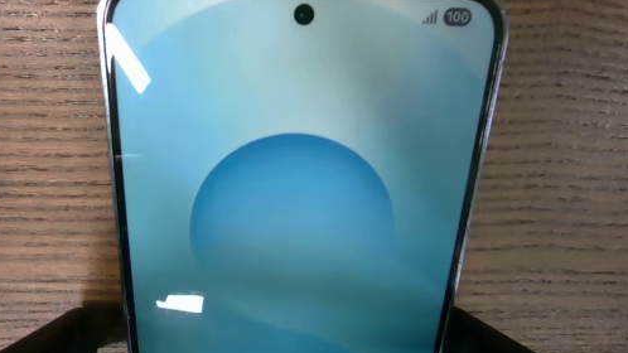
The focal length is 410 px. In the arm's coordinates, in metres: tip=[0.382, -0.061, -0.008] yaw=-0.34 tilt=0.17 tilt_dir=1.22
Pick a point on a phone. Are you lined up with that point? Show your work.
Phone: pixel (300, 90)
Where the gripper would land: (265, 329)
Gap right in the image ≈ 0.006 m
Gap up in the image ≈ 0.054 m
Image right, in the arm's axes = (cos(yaw), sin(yaw)) = (cos(-0.34), sin(-0.34)) = (0.943, -0.333)
Image up, in the arm's axes = (-sin(yaw), cos(yaw)) = (0.333, 0.943)
Move = gap right × image right + gap up × image up = 0.006 × (0.943, -0.333) + 0.054 × (0.333, 0.943) = (0.024, 0.049) m
New position = tip + move = (0.382, -0.061) + (0.024, 0.049) = (0.406, -0.012) m
Distance to move = √(0.024² + 0.049²) = 0.055 m
Lined up (within 0.02 m)? 0.055 ≥ 0.02, so no
